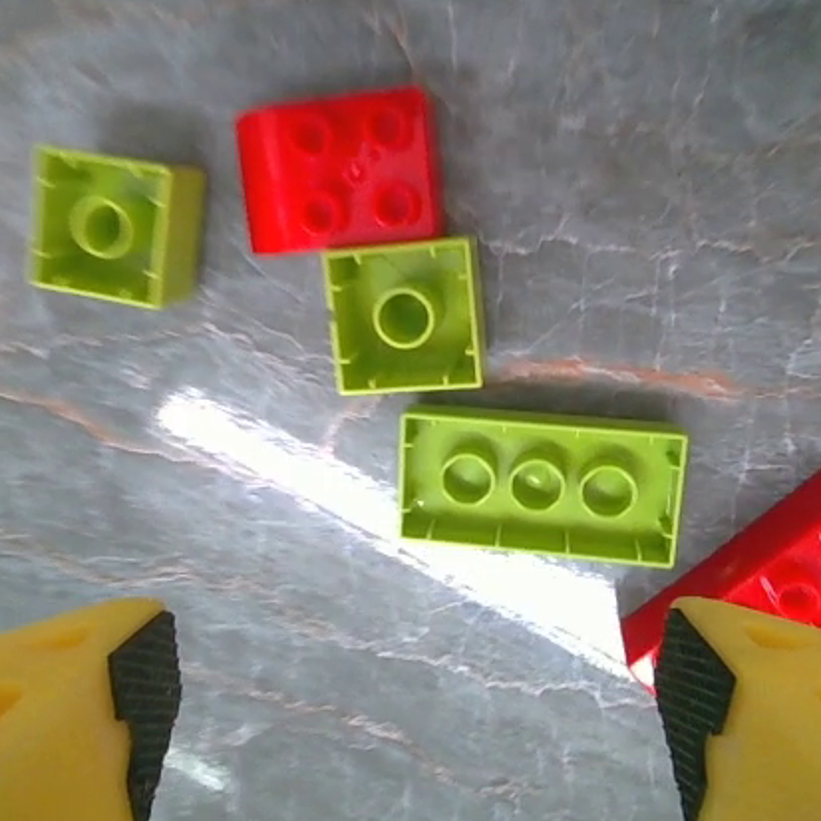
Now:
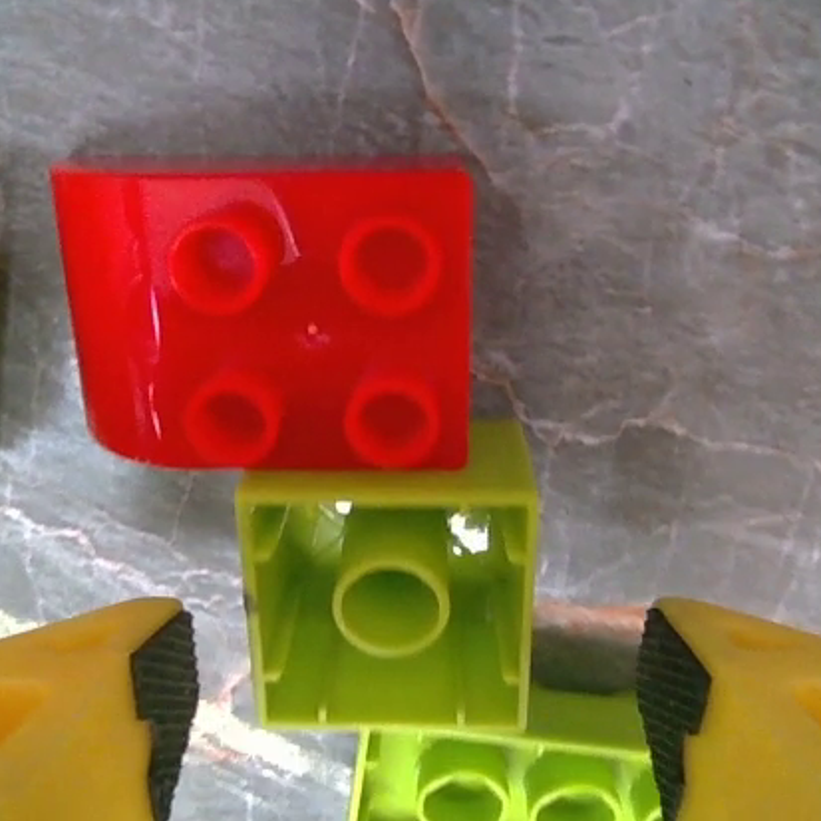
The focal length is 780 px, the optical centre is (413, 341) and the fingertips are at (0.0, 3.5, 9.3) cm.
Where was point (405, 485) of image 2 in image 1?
[404, 242]
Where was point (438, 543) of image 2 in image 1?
[428, 283]
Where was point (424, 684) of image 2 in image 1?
[427, 370]
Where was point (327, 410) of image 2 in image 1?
[364, 208]
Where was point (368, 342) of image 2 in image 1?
[381, 172]
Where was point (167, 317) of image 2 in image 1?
[287, 168]
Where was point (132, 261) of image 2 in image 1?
[271, 146]
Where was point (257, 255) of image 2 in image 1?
[326, 133]
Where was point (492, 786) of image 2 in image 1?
[483, 464]
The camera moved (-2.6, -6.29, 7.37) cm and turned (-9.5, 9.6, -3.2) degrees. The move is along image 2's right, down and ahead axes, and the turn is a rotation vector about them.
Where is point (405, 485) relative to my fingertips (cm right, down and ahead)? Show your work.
In image 1: (404, 242)
Lens distortion: small
Corrected for the turn = (404, 242) rotated by (9.5, -9.6, 3.2) degrees = (278, 99)
Disparity in y = 99 - 485 = -386 px
Pixels from centre = 99 - 341 = -242 px
Depth = (focal length * move down - pixels from centre * move ahead) / disparity = (780 * (-6.29) - (-242) * 7.37) / (-386) = (-4906.2 - (-1783.54)) / (-386) = -3122.66 / (-386) = 8.1 cm
Right of the camera = (x - centre x) * depth / focal length = (405 - 413) * 8.1 / 780 = -0.1 cm
Down from the camera = (y - centre y) * depth / focal length = (485 - 341) * 8.1 / 780 = 1.5 cm
Offset = (right, down, depth) - fingertips = (-0.1, 1.5, 8.1) - (0.0, 3.5, 9.3) = (-0.1, -2.0, -1.2) cm
Between the fingers? no
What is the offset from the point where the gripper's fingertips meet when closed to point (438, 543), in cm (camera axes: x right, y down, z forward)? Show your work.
In image 1: (428, 283)
Lens distortion: small
Corrected for the turn = (428, 283) rotated by (9.5, -9.6, 3.2) degrees = (302, 146)
Disparity in y = 146 - 543 = -397 px
Pixels from centre = 146 - 341 = -195 px
Depth = (focal length * move down - pixels from centre * move ahead) / disparity = (780 * (-6.29) - (-195) * 7.37) / (-397) = (-4906.2 - (-1437.15)) / (-397) = -3469.05 / (-397) = 8.7 cm
Right of the camera = (x - centre x) * depth / focal length = (438 - 413) * 8.7 / 780 = 0.3 cm
Down from the camera = (y - centre y) * depth / focal length = (543 - 341) * 8.7 / 780 = 2.3 cm
Offset = (right, down, depth) - fingertips = (0.3, 2.3, 8.7) - (0.0, 3.5, 9.3) = (0.3, -1.2, -0.6) cm
Between the fingers? maybe
